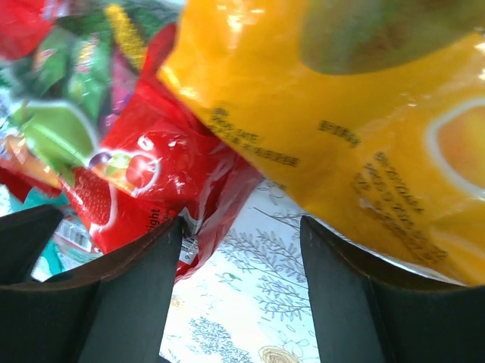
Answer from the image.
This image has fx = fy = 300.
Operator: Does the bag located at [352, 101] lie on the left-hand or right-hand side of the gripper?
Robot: right
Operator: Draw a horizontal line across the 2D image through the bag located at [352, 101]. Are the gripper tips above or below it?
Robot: below
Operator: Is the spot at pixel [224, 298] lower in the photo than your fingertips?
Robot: yes
